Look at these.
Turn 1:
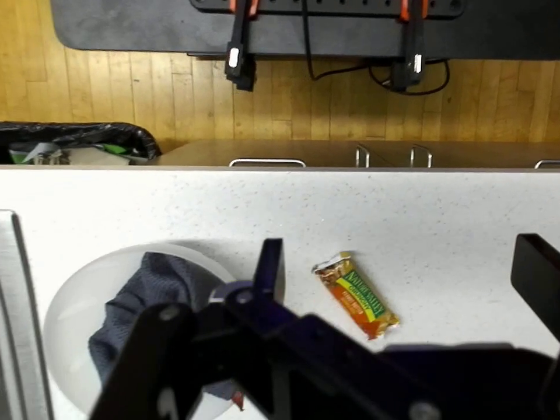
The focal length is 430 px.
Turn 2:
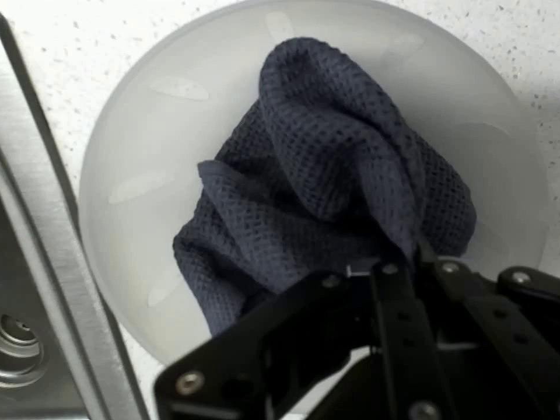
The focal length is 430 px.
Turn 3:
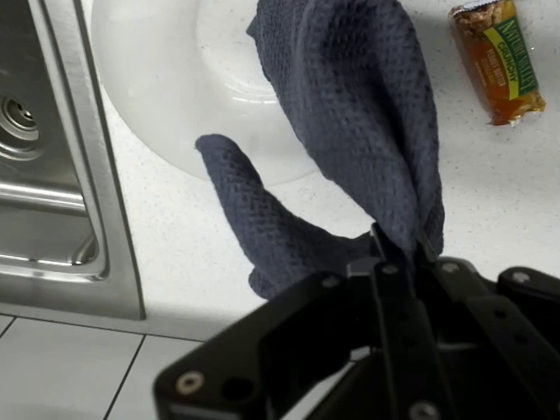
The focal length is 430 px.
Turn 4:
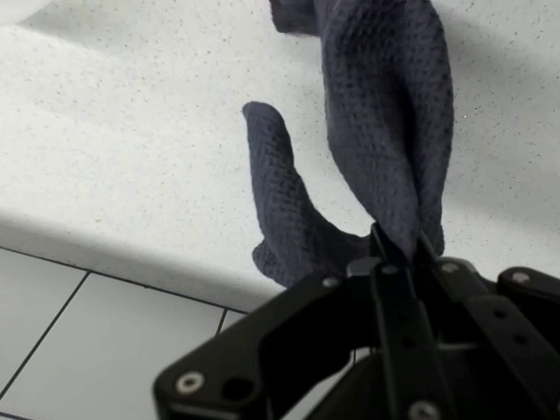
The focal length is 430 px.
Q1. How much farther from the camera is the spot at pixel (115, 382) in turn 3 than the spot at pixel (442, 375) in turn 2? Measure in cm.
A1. 53.9 cm.

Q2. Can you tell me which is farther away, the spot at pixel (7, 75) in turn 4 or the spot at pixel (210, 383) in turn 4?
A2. The spot at pixel (7, 75) in turn 4.

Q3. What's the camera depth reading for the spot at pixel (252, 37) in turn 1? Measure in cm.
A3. Roughly 51.0 cm.

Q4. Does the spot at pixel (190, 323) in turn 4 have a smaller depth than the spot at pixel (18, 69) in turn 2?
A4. No.

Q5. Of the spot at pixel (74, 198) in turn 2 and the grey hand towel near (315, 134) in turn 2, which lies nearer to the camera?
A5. The grey hand towel near (315, 134) in turn 2.

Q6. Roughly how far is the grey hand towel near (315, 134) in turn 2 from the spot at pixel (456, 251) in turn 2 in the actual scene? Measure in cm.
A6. Roughly 8.1 cm.

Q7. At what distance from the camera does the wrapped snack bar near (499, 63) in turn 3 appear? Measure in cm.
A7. Roughly 32.9 cm.

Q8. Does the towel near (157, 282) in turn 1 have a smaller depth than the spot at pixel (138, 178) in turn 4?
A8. Yes.

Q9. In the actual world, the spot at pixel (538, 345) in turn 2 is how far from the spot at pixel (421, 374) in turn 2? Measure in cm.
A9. Roughly 2.9 cm.

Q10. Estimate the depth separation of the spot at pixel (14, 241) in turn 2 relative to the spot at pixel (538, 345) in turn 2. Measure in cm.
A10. Roughly 20.8 cm.

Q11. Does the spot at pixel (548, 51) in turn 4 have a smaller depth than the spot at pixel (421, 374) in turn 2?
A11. No.

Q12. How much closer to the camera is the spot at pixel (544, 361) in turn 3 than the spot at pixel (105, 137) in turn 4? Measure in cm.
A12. 41.2 cm.

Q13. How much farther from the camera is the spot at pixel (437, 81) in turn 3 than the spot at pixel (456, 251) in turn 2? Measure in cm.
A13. 18.7 cm.

